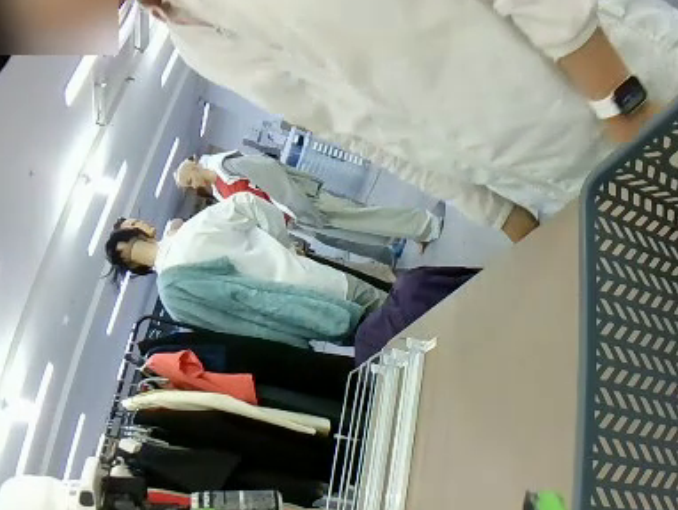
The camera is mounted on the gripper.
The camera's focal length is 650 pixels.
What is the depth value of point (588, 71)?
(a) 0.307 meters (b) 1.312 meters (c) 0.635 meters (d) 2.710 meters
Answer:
(c) 0.635 meters
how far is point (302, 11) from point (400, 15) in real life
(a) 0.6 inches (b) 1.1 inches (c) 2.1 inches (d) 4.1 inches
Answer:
(d) 4.1 inches
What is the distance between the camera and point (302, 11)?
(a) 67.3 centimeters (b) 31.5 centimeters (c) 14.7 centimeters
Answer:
(a) 67.3 centimeters
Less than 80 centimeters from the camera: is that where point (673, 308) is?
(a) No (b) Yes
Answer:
(b) Yes
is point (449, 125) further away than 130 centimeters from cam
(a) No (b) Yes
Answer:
(a) No
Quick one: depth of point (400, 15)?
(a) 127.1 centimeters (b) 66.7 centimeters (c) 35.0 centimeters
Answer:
(b) 66.7 centimeters
